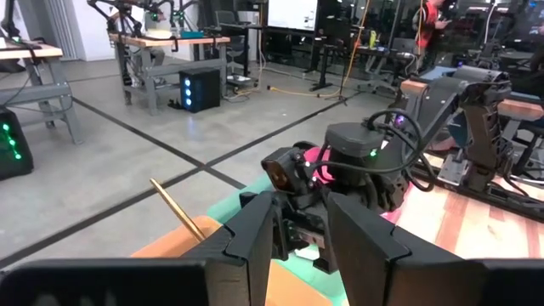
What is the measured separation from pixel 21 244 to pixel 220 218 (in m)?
1.603

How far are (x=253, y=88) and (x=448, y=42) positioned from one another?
8.732 feet

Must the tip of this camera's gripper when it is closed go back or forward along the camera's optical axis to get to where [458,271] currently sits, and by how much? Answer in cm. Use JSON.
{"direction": "back", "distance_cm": 7.0}

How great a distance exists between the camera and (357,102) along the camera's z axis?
398.8 cm

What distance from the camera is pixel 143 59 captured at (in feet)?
9.462

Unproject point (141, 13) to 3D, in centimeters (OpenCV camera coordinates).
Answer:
(-140.1, -149.7, 286.5)

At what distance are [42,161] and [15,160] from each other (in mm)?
219

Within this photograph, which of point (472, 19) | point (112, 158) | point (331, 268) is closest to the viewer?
point (331, 268)

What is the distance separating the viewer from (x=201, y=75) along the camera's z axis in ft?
10.295

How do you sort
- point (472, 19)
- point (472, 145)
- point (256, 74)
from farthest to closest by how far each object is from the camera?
1. point (256, 74)
2. point (472, 19)
3. point (472, 145)

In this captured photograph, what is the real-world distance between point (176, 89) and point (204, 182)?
197.6cm

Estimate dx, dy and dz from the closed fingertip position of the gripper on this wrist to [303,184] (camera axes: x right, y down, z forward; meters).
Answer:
(0.021, 0.013, 0.188)

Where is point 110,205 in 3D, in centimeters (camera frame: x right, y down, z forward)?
(-105.4, 31.8, 174.8)

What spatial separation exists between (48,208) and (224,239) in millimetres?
2150

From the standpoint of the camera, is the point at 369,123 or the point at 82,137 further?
the point at 82,137

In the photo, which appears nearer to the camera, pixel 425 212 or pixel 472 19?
pixel 425 212

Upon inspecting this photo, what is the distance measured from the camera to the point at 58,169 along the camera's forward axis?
205.8cm

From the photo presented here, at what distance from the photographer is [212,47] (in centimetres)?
356.7

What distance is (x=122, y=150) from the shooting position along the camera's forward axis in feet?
7.763

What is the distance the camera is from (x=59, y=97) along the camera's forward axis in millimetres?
2223

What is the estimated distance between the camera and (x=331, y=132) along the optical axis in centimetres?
32.4

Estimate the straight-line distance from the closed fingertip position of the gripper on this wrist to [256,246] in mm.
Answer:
46

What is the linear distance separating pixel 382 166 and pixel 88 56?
5971mm

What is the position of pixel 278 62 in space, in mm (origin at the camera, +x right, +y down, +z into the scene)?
(71, -1884, 5567)

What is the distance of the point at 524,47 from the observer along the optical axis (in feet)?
7.975

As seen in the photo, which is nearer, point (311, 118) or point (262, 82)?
point (311, 118)

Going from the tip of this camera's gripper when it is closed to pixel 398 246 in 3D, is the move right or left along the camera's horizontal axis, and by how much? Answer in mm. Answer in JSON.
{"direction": "right", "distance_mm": 18}
